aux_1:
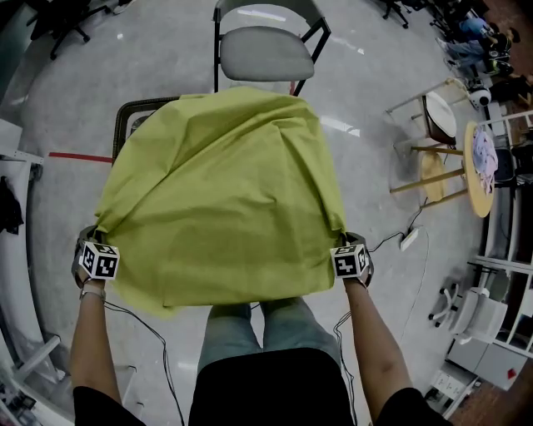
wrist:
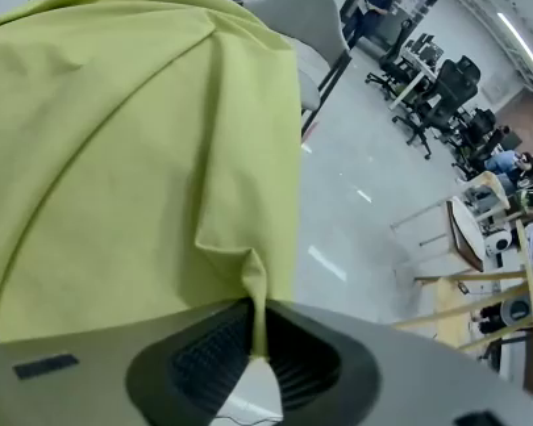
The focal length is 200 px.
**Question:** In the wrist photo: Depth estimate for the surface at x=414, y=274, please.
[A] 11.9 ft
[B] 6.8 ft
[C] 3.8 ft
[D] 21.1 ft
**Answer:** C

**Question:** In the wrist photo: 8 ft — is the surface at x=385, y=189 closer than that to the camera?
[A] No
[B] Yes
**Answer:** B

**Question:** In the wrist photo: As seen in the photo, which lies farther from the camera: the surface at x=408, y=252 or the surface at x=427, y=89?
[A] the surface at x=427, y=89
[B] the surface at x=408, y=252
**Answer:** A

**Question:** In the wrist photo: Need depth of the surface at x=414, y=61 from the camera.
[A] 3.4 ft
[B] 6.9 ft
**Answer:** B

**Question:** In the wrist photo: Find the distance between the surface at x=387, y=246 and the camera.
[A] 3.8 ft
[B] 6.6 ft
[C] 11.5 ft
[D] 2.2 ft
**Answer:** A

